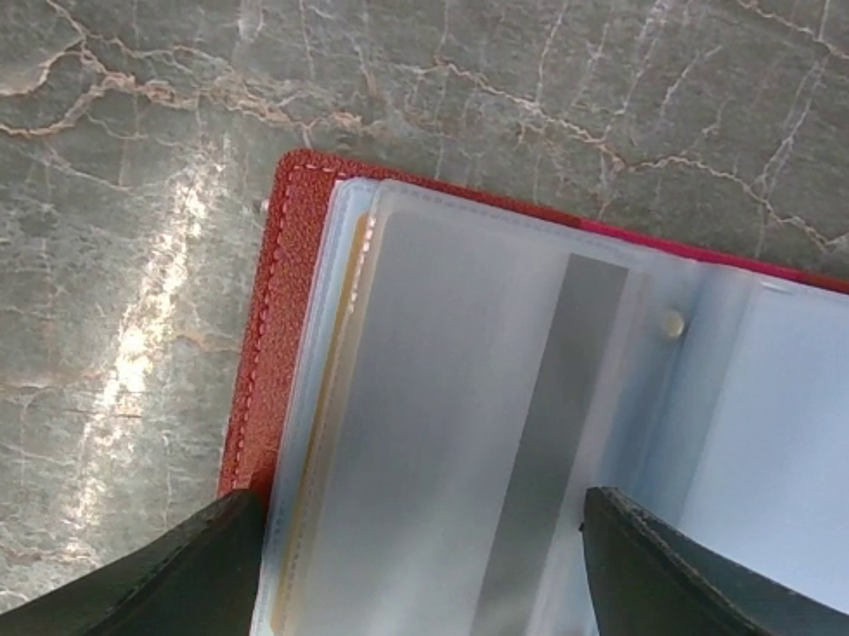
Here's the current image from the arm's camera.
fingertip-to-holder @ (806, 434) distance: 7.3 cm.
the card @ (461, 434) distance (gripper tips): 2.1 cm.
